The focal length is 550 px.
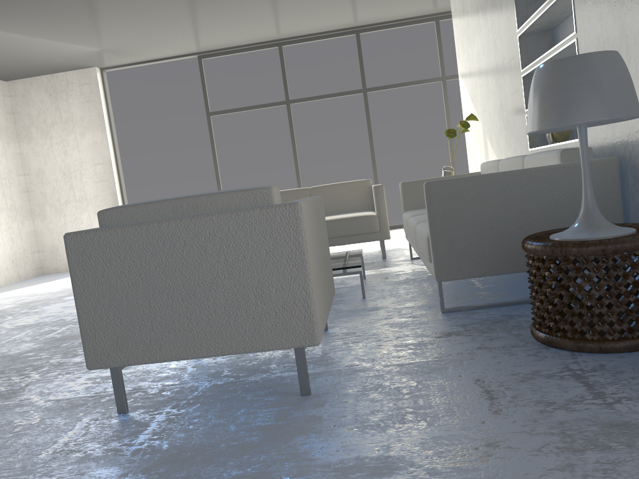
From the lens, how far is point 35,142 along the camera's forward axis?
23.1 ft

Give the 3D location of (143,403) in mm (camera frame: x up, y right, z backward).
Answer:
(-543, -583, -1829)

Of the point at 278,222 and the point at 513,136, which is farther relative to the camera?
the point at 513,136

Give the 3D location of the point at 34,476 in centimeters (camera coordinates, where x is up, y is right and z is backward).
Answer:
(-60, -72, -140)

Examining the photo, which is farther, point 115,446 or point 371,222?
point 371,222

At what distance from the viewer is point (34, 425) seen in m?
1.76

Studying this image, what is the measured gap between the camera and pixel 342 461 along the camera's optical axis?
1267mm

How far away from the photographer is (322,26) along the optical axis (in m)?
6.48

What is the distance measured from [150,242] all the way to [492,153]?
3.62 metres

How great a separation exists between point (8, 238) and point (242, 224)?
6123 millimetres

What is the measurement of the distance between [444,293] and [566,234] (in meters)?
1.07

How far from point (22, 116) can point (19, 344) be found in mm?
4981

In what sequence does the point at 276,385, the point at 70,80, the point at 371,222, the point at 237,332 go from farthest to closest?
the point at 70,80 → the point at 371,222 → the point at 276,385 → the point at 237,332

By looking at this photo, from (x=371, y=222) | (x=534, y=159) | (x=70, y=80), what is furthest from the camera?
(x=70, y=80)

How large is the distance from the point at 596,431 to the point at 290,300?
860mm

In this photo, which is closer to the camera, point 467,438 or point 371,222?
point 467,438

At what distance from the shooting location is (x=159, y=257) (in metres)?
1.68

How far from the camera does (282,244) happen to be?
1643 mm

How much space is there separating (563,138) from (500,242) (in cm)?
127

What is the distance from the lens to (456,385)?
1.62 metres

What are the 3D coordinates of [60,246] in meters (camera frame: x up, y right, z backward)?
(-0.08, -3.35, -7.16)

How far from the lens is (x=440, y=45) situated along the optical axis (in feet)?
21.9

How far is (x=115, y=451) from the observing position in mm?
1484
